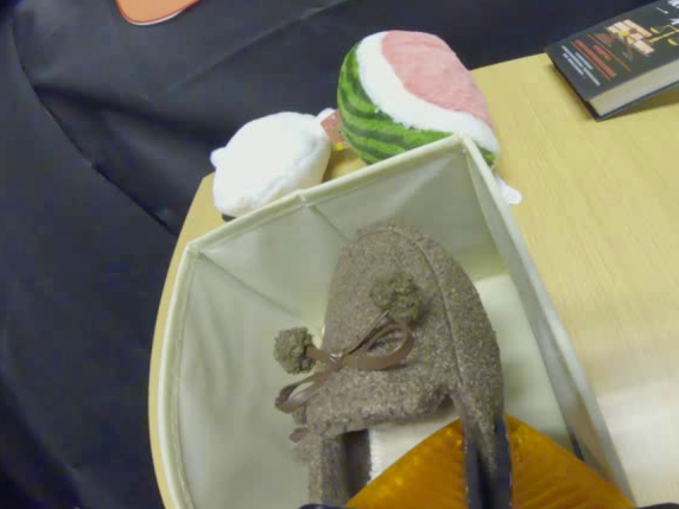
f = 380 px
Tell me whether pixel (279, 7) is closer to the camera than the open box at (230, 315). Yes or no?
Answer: no
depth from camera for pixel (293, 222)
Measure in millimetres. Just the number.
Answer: 222
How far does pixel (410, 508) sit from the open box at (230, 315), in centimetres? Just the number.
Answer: 19.9
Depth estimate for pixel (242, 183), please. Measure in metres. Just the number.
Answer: 0.414
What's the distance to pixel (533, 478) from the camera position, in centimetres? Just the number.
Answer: 8.0
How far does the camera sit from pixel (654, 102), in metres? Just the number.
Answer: 0.310
